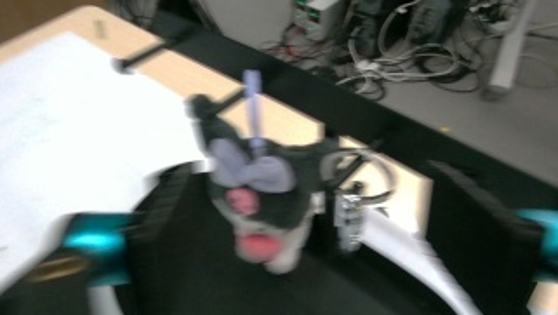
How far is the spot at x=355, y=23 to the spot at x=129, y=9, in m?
A straight line from the spot at x=355, y=23 to the spot at x=129, y=9 would be 0.979 m long.
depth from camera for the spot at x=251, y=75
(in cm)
From where the picture was taken, the spot at x=251, y=75 is about 17.6 cm away.
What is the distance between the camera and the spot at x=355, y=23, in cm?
The estimated depth of the spot at x=355, y=23 from the camera is 156.3 cm.
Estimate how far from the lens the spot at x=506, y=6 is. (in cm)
The camera is separated from the spot at x=506, y=6 by 169.6 cm.
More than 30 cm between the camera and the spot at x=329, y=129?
no
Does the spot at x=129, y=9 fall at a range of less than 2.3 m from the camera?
yes
